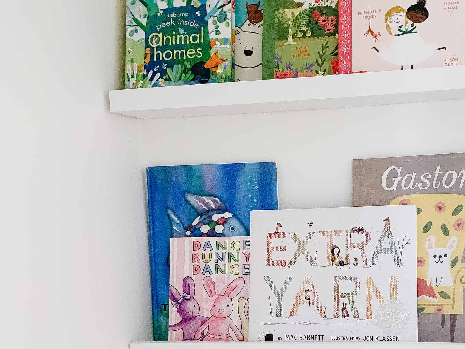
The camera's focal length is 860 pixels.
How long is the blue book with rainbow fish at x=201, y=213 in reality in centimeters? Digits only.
30
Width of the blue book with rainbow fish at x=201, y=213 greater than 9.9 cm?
Yes
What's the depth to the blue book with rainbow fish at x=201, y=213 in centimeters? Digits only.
139
